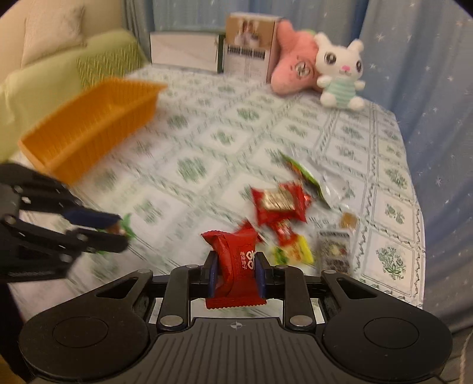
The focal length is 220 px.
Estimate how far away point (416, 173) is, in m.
0.60
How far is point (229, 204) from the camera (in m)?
0.27
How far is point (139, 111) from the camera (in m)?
0.33
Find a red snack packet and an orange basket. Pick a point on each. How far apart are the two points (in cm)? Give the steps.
Red snack packet: at (237, 288), depth ≈ 12.7 cm
Orange basket: at (77, 128), depth ≈ 37.5 cm
Difference across the image ≈ 41.1 cm
Depth difference = 37.5 - 12.7 = 24.8 cm
Total distance = √(difference across the image² + depth difference²) = √(41.1² + 24.8²) = 48.0 cm
